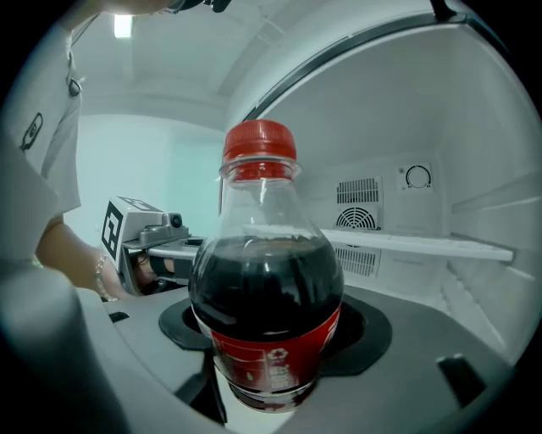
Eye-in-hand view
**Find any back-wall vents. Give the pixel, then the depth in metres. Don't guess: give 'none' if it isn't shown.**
[358, 219], 0.224 m

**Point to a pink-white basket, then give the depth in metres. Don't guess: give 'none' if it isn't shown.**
none

